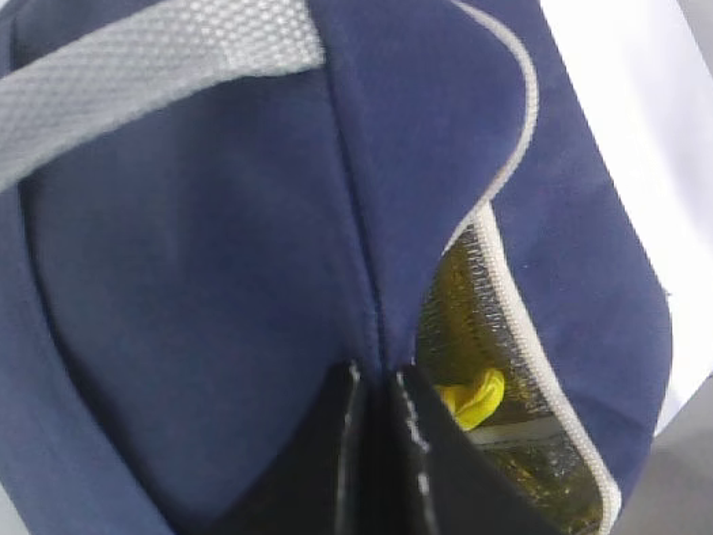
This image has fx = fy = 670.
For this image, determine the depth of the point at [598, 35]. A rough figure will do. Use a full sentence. The point at [598, 35] has a depth from the camera of 62 centimetres.
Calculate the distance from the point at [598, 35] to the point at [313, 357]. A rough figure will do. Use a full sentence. Measured point to point, the point at [598, 35] and the point at [313, 357] are 61 centimetres apart.
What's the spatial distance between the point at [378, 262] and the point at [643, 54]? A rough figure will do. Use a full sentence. A string stretched from the point at [378, 262] to the point at [643, 54] would measure 67 centimetres.
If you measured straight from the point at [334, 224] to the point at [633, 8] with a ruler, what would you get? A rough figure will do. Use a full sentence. The vector from the point at [334, 224] to the point at [633, 8] has a length of 69 centimetres.
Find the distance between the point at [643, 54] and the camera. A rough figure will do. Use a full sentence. Measured from the camera, the point at [643, 54] is 67 centimetres away.
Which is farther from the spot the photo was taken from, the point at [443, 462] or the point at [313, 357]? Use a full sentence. Of the point at [443, 462] and the point at [313, 357], the one sitting further away is the point at [313, 357].
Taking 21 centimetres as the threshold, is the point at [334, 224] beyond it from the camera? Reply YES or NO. NO.
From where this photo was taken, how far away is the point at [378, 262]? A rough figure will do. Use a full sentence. The distance between the lens and the point at [378, 262] is 11 centimetres.
